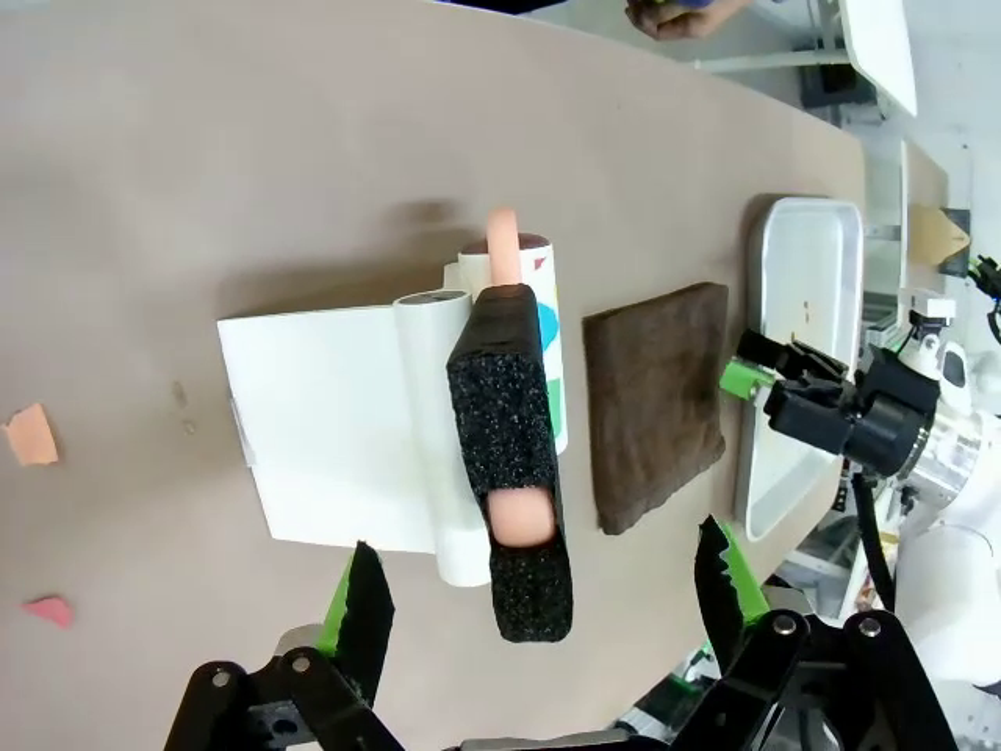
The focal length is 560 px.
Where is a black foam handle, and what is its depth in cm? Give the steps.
Position in the image: (509, 424)
Opposite edges: (466, 472), (556, 460)
Apparent span = √((556 - 466)² + (472 - 460)²) = 91 px
Real span ≈ 2.0 cm
Depth = focal length · real span / apparent span = 560 · 2.0 / 91 = 12.3 cm
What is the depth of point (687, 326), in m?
0.413
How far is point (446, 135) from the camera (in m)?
0.256
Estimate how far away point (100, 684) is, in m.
0.192
